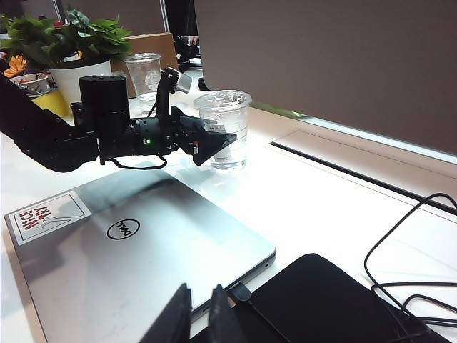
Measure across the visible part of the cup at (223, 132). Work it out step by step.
Real size ~ 13.6 cm
Endpoints: (223, 90), (223, 169)
Apparent size = 169 - 90 = 79 px
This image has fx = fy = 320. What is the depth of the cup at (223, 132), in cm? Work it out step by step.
Distance = focal length * real size / apparent size = 320 * 13.6 / 79 = 55.1 cm
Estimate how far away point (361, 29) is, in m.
0.552
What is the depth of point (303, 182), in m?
0.517
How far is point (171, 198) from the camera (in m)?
0.471
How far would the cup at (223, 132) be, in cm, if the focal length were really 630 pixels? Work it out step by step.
Distance = focal length * real size / apparent size = 630 * 13.6 / 79 = 108.5 cm
